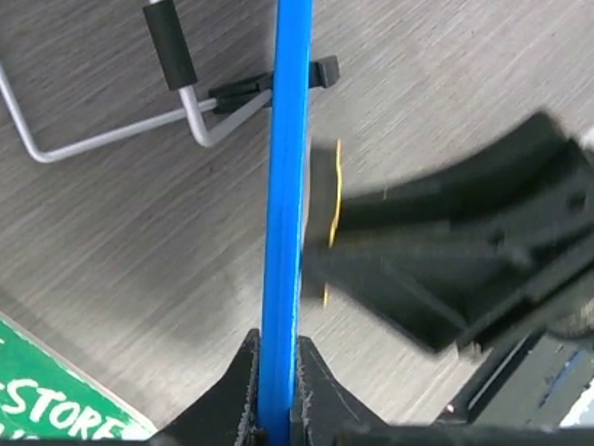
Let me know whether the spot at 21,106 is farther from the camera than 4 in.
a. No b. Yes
b
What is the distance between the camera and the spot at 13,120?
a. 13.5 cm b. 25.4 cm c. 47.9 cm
b
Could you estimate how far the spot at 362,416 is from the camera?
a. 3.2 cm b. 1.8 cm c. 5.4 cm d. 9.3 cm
d
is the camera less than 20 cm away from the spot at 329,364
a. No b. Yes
a
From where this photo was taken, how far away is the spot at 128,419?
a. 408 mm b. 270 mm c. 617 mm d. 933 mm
b
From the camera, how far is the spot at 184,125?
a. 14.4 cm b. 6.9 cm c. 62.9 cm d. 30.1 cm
d
